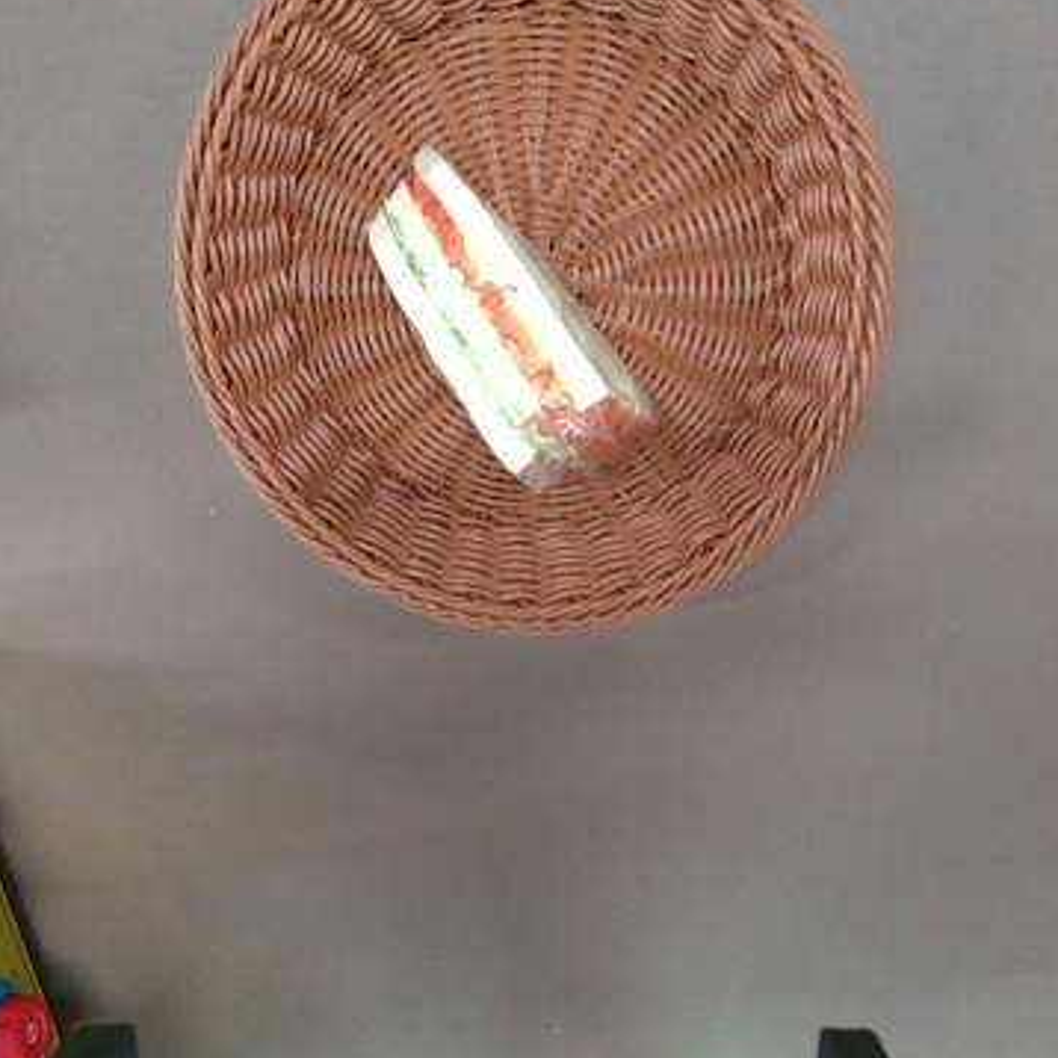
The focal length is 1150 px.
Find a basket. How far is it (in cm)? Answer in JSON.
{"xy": [645, 107], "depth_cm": 47.1}
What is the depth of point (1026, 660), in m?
0.58
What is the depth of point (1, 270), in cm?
52.4
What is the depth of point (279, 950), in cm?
66.9
